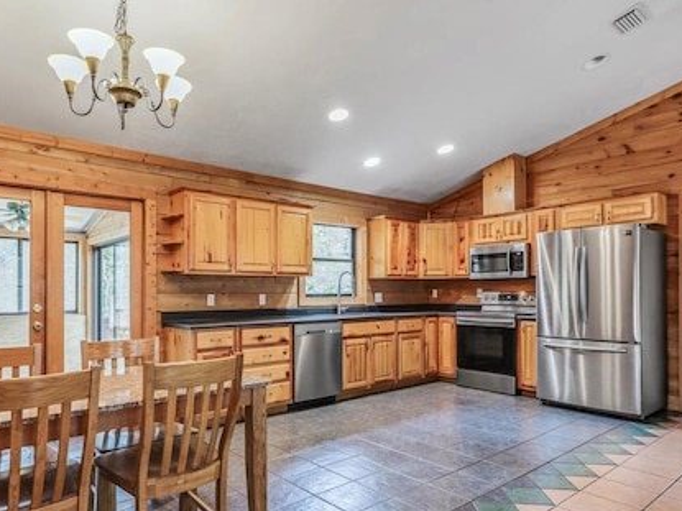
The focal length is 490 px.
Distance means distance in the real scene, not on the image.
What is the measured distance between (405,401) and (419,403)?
0.55ft

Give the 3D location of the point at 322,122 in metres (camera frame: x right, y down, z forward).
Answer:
(-0.18, -1.21, 4.63)

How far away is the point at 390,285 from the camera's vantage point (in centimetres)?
677

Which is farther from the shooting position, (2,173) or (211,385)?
(2,173)

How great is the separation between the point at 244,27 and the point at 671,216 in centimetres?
447

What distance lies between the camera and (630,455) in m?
3.59

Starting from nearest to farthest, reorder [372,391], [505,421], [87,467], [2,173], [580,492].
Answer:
[87,467] < [580,492] < [2,173] < [505,421] < [372,391]

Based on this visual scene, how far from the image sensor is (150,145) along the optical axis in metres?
4.45

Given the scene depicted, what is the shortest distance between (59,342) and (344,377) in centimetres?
275

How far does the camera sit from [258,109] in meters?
4.22

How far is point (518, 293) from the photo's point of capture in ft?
20.0

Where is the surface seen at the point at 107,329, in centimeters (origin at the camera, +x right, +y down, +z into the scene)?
(-213, 68, 439)

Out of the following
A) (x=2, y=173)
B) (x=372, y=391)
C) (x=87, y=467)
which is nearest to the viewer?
(x=87, y=467)

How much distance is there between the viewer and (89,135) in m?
4.12

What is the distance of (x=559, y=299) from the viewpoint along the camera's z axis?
505 cm

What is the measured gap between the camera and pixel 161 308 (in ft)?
15.1

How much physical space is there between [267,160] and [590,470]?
3.88 meters

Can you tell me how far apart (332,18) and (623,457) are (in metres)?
3.65

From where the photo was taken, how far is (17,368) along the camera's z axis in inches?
97.5

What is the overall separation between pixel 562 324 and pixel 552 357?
0.35m

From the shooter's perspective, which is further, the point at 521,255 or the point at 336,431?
the point at 521,255

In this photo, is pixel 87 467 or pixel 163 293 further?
pixel 163 293

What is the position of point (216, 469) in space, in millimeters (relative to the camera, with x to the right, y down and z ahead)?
(-553, 944, 2107)
